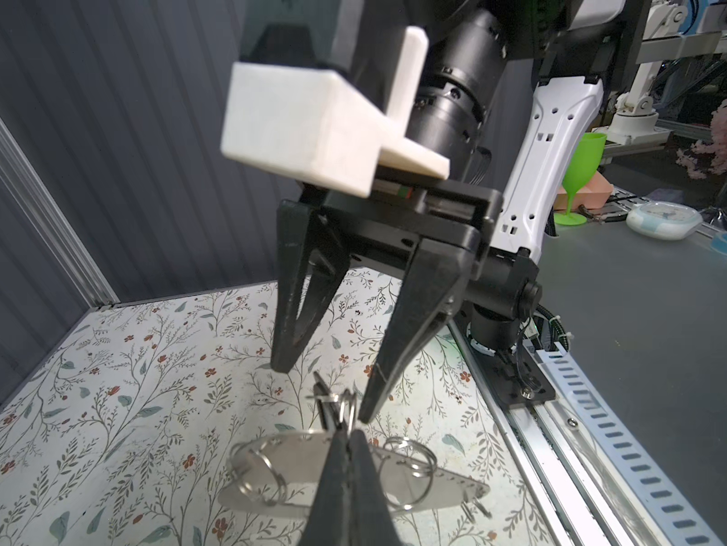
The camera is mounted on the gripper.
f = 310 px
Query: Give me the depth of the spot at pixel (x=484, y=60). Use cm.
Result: 16.4 cm
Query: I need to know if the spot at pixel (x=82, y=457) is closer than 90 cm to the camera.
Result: yep
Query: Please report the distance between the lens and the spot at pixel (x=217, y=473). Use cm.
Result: 34.8 cm
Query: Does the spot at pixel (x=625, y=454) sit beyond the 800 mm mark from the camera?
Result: nope
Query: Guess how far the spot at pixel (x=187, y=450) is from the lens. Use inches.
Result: 14.6 in
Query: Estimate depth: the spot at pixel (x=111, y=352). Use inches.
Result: 20.5 in
